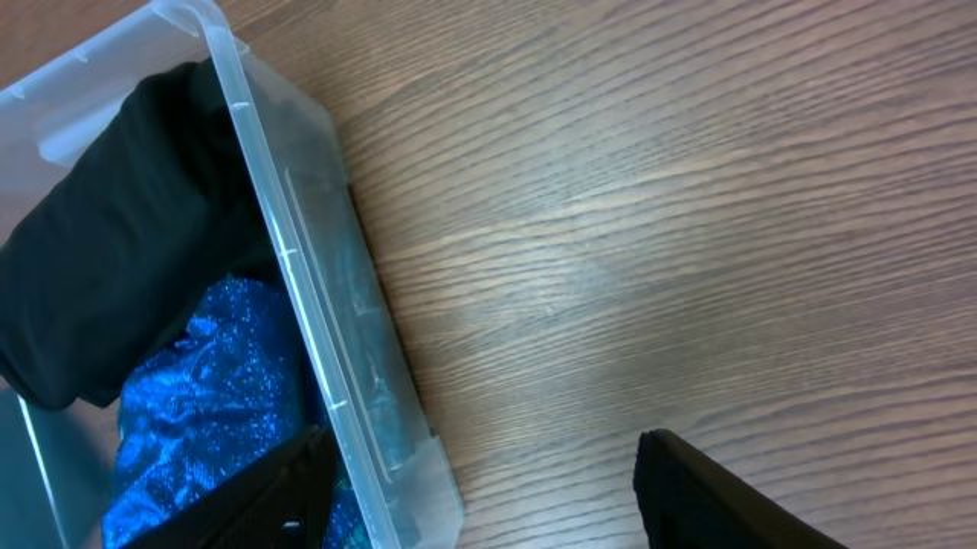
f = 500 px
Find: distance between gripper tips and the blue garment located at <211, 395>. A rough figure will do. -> 24 cm
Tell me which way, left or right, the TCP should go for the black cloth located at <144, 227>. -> Left
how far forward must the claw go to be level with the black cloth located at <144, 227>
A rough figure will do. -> 17 cm
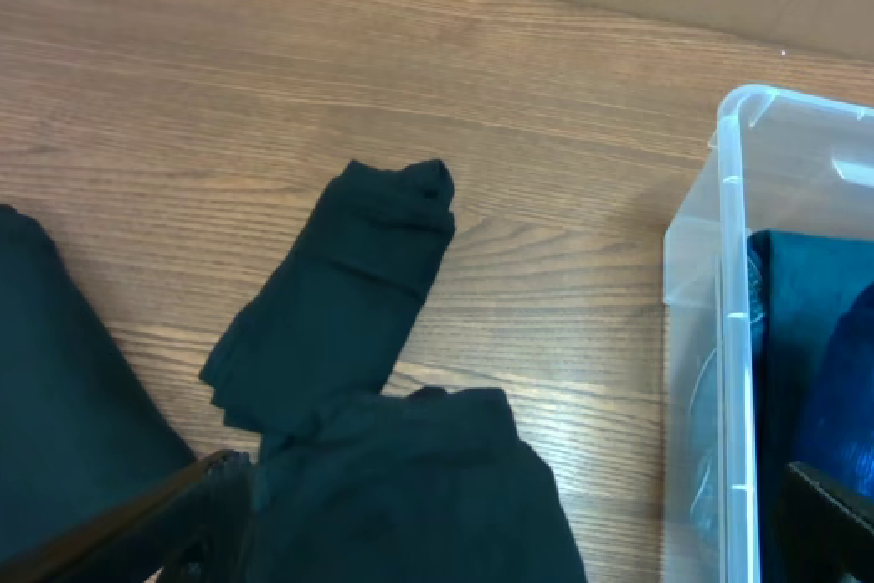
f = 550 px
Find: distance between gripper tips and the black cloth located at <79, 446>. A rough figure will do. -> 30 cm
